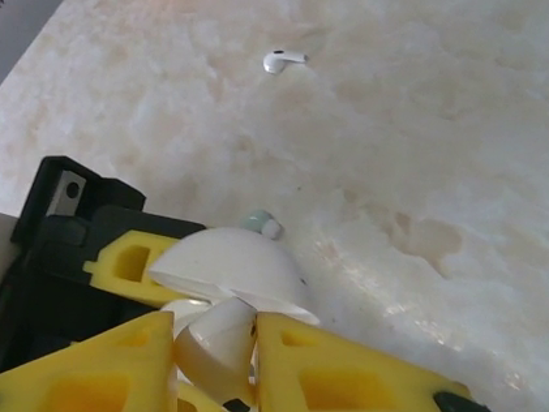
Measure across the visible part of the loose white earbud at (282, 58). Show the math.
Physical size ≈ 2.9 cm
Edge pixels: (263, 66), (300, 53)
Size in pixels = √((300 − 263)² + (66 − 53)²) = 39 px
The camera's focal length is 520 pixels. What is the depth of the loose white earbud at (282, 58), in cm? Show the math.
Depth = focal length × physical size / size in pixels = 520 × 2.9 / 39 = 38.7 cm
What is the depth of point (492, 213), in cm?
27.7
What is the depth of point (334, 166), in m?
0.34
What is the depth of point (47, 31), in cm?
62.4
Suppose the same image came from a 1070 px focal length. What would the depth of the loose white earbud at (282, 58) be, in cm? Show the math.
Depth = focal length × physical size / size in pixels = 1070 × 2.9 / 39 = 79.6 cm
